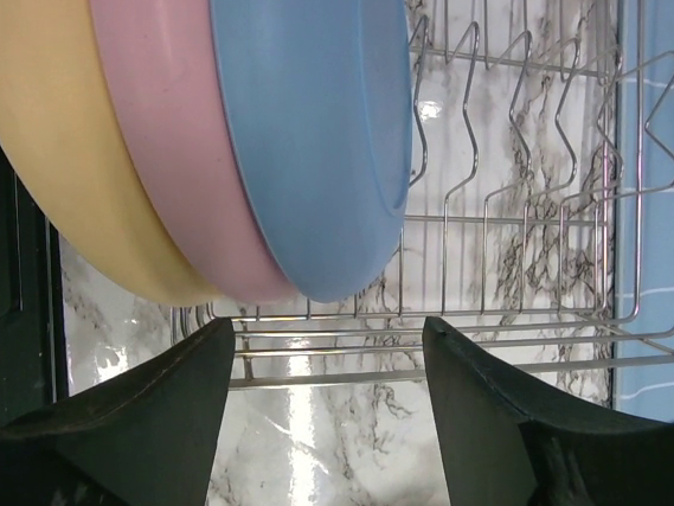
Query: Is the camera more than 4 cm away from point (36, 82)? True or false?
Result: true
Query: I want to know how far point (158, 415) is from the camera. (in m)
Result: I'd estimate 0.091 m.
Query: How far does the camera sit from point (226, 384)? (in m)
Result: It's about 0.139 m away.
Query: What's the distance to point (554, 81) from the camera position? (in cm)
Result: Approximately 34.3 cm.
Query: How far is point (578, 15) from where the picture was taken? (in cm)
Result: Around 34.5 cm.
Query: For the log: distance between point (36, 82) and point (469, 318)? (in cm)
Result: It's about 29.6 cm.
